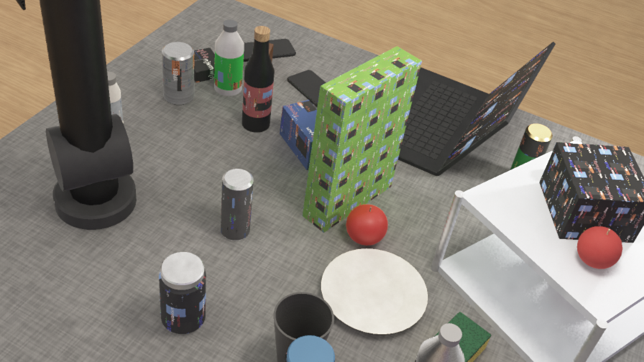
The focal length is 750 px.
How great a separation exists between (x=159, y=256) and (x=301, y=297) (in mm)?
301

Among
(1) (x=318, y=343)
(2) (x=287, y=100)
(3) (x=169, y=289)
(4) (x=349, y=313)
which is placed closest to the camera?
(1) (x=318, y=343)

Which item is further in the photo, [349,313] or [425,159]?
[425,159]

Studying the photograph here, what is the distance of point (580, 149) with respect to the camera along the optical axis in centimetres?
120.2

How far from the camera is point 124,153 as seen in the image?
4.164 ft

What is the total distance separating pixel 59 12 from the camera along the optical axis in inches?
41.98

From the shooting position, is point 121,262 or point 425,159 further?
point 425,159

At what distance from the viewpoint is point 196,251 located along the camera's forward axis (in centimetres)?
132.3

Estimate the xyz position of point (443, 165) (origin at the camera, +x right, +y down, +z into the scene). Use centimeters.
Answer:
(24.8, -3.2, 153.7)

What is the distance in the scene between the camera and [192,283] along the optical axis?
1.115m

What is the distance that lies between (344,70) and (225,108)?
0.324 metres

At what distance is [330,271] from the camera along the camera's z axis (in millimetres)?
1303

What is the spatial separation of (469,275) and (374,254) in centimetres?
17.2

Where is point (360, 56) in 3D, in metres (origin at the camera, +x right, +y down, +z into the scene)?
(0.094, -0.304, 1.832)

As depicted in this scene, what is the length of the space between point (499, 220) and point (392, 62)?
322 mm

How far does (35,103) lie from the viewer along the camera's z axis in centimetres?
253.8

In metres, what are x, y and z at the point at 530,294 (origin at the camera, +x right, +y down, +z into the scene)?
(0.365, 0.199, 1.319)

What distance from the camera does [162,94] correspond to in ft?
5.364

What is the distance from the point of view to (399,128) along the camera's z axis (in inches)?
54.37

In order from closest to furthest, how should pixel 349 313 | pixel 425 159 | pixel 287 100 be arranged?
pixel 349 313 → pixel 425 159 → pixel 287 100

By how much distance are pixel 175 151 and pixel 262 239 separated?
0.944ft

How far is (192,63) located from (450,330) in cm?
82.7

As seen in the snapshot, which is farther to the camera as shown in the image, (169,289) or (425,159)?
(425,159)
